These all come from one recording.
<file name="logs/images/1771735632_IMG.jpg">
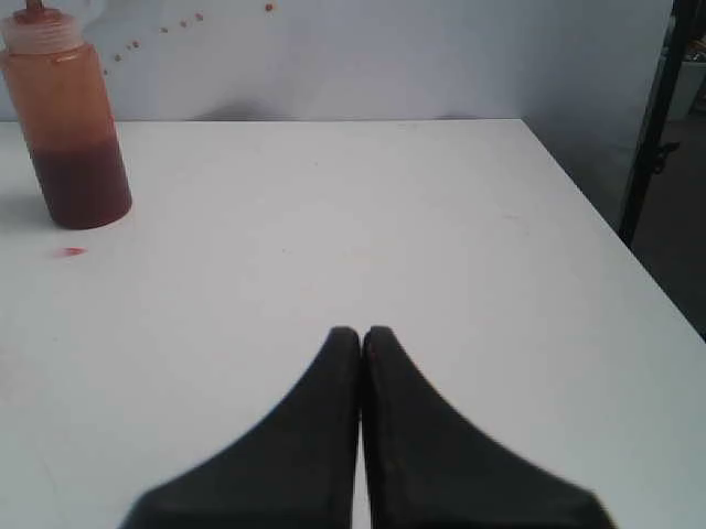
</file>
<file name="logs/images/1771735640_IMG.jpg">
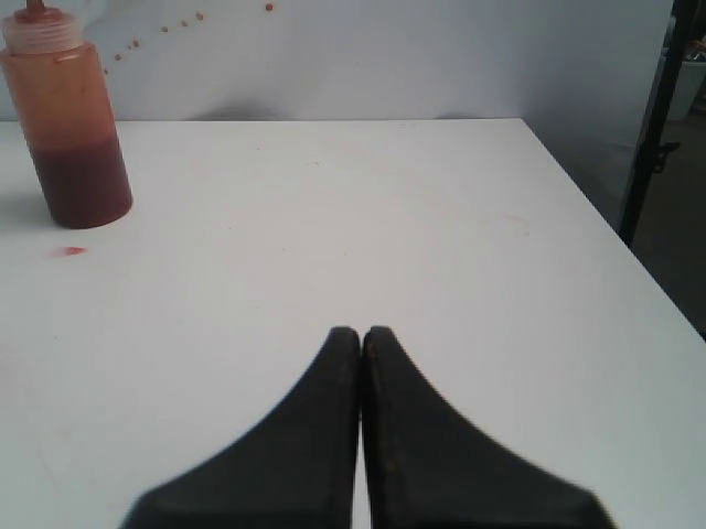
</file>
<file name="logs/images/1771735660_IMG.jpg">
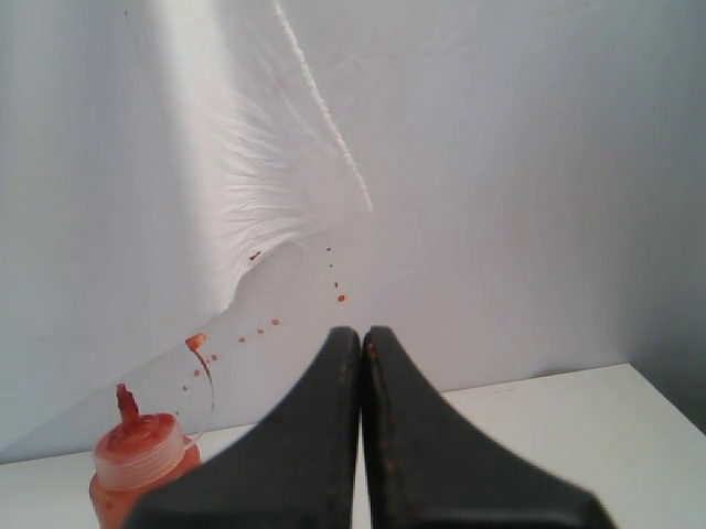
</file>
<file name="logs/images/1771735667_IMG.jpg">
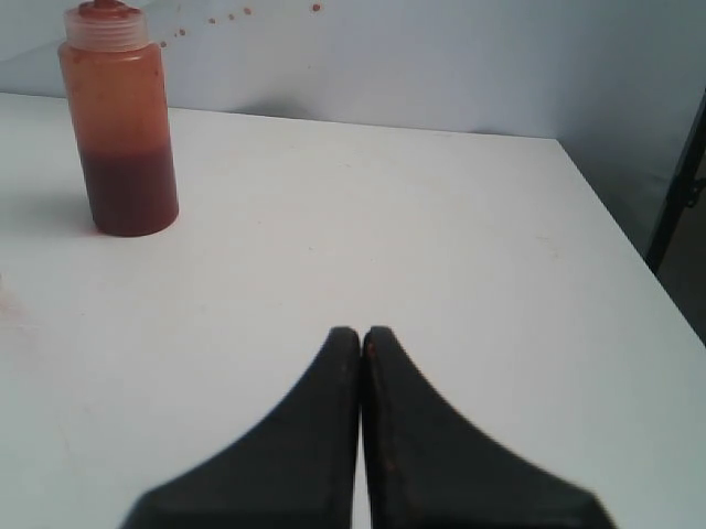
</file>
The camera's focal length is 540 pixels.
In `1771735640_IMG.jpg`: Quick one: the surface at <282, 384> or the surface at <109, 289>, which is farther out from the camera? The surface at <109, 289>.
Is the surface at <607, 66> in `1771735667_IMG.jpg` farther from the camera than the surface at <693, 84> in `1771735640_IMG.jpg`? No.
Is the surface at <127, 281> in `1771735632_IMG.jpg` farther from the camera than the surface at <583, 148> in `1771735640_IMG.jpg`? No.
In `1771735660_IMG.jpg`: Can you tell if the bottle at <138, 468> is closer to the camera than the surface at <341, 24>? Yes.
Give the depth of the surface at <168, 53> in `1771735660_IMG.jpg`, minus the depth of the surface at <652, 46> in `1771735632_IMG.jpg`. -17.9 cm.
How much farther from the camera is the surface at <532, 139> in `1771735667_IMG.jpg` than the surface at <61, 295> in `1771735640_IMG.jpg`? 32.1 cm.
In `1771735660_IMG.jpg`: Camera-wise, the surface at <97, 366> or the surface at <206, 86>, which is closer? The surface at <206, 86>.
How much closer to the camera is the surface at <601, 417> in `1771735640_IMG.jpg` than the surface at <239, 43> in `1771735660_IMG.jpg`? 20.6 cm.
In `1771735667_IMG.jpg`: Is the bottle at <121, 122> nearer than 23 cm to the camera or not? No.
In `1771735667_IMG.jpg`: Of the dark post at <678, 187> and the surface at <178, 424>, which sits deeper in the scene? The dark post at <678, 187>.
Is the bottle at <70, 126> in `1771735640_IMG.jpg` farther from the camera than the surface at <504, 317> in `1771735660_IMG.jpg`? No.
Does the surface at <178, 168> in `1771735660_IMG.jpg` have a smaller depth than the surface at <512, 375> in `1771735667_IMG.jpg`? No.
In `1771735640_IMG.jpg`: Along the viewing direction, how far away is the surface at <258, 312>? ~40.2 cm.
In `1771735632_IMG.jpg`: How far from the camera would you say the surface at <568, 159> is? ~77.8 cm.
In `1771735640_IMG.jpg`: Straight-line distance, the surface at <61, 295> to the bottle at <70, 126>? ~12.7 cm.
